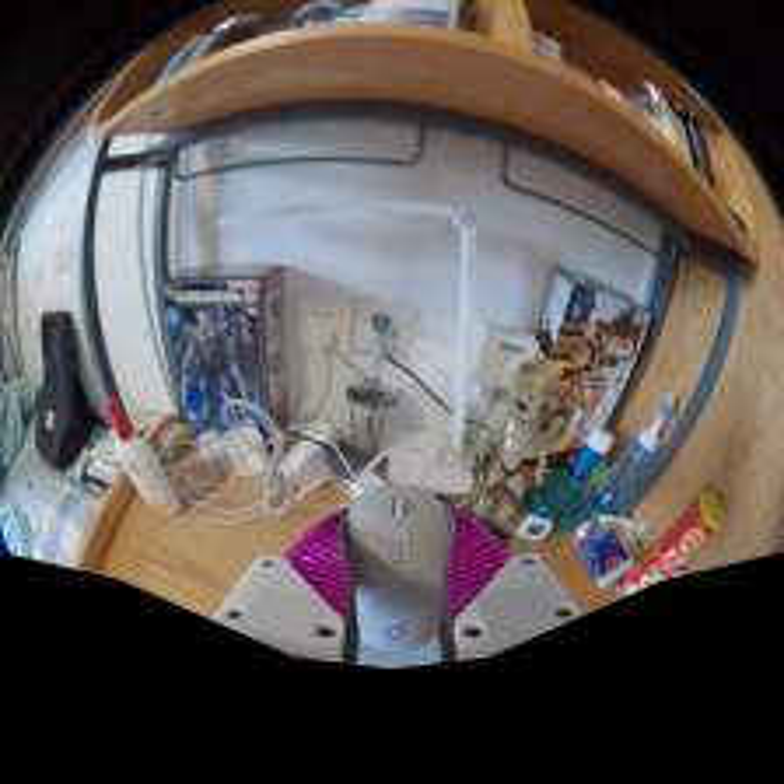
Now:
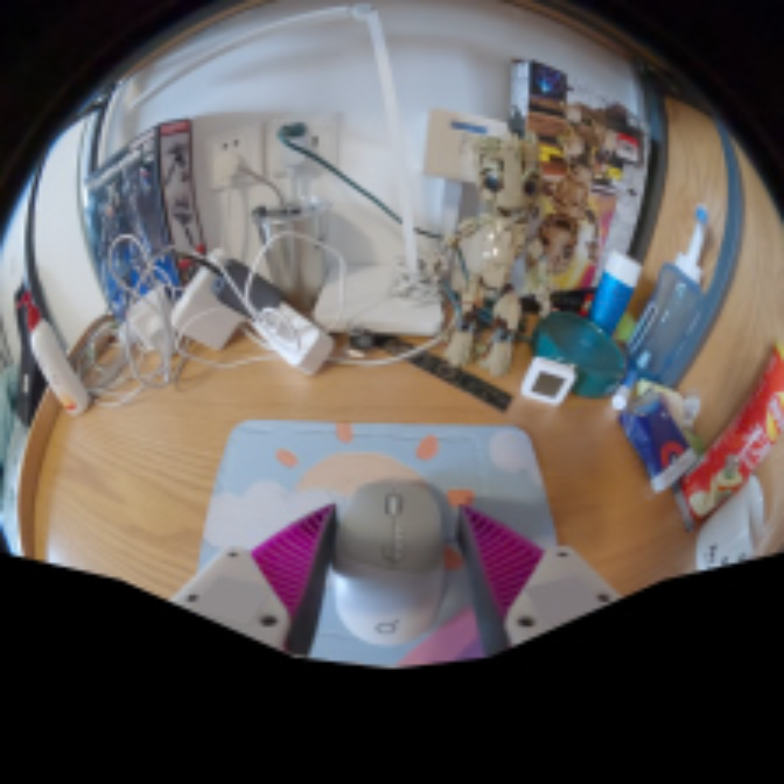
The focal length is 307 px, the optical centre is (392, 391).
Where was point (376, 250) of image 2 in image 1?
[426, 419]
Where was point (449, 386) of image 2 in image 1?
hidden
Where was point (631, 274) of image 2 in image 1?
[604, 445]
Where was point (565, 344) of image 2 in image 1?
[549, 499]
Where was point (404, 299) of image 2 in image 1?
[448, 468]
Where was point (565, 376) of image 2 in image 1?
[546, 524]
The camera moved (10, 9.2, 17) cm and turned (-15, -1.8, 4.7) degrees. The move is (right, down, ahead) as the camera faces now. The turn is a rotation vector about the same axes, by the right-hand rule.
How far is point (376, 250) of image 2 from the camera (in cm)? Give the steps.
In image 1: (426, 419)
Lens distortion: too large to triangulate
Depth ~ 38.8 cm
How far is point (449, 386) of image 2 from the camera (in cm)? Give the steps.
In image 1: hidden, so can't triangulate
Depth ~ 29.2 cm
